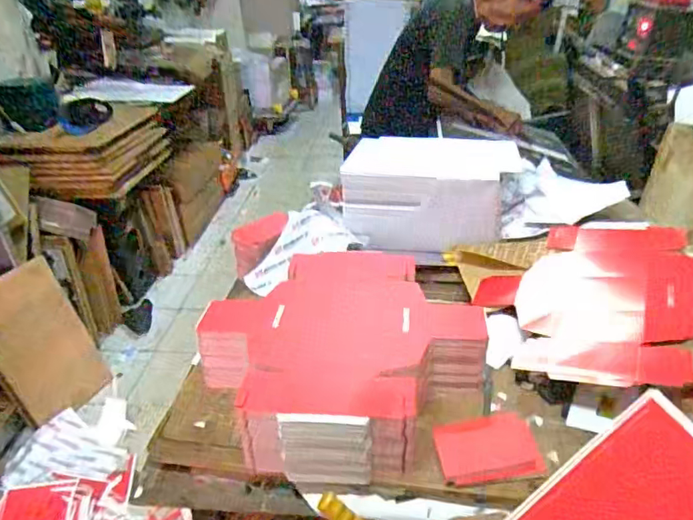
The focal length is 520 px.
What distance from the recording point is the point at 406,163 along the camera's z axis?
50.53 inches

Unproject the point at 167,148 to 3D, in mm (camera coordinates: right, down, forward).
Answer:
(-876, -549, 2583)

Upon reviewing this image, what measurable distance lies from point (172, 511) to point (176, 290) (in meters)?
1.392

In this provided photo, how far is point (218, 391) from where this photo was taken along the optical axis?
89.2 cm

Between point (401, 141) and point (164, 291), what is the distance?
174.8 cm

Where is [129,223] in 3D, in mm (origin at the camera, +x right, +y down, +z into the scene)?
(-986, -166, 2403)

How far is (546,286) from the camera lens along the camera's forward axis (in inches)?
40.50

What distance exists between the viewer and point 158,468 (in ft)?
2.791

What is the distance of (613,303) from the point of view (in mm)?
940

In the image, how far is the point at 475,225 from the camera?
1.179m

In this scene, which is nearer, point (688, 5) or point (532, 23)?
point (688, 5)

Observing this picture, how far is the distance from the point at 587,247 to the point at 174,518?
4.645 feet

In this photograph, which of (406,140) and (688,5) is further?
(688,5)

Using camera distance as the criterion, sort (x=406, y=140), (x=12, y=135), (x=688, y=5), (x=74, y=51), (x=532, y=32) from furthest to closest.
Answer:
(x=74, y=51), (x=532, y=32), (x=12, y=135), (x=688, y=5), (x=406, y=140)

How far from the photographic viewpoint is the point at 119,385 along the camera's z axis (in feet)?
6.869

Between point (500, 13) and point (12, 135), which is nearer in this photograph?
point (12, 135)

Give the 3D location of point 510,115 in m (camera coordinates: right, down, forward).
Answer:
(0.647, -0.568, 2.009)

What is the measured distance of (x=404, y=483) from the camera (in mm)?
759

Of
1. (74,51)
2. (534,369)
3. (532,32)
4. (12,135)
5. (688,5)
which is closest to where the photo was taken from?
(534,369)

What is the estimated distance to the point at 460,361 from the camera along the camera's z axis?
835 millimetres

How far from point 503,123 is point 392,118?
1.436ft

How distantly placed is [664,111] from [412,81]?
908mm

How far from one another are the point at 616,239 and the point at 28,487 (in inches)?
73.59
